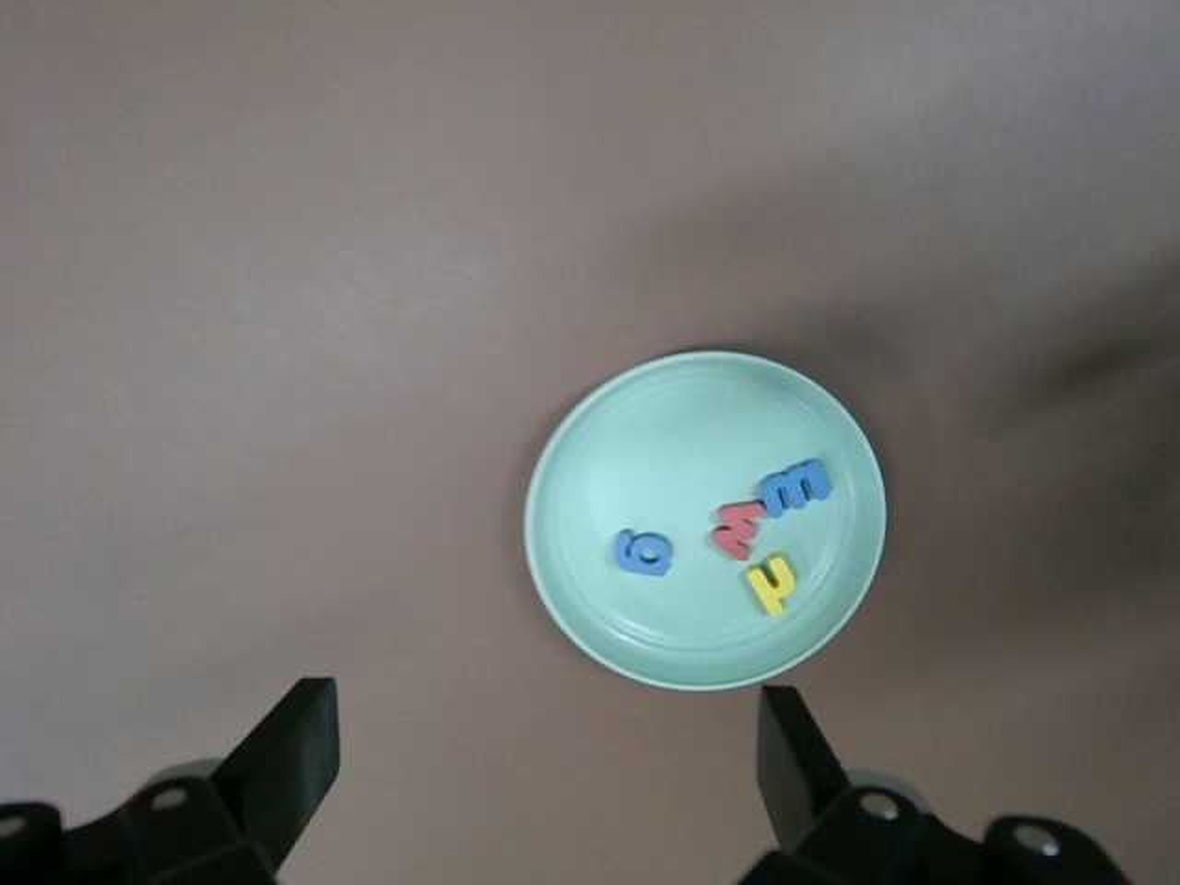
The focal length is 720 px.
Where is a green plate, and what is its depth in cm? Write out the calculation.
Pixel: (683, 437)
Edges: (579, 646), (831, 394)
Apparent span = sqrt((831 - 579)^2 + (646 - 394)^2) = 356 px
Physical span ≈ 19.9 cm
Distance = focal length * physical span / apparent span = 720 * 19.9 / 356 = 40.2 cm
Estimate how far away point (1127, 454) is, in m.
0.412
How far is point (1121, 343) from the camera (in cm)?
39.7
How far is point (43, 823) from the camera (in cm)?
9.7
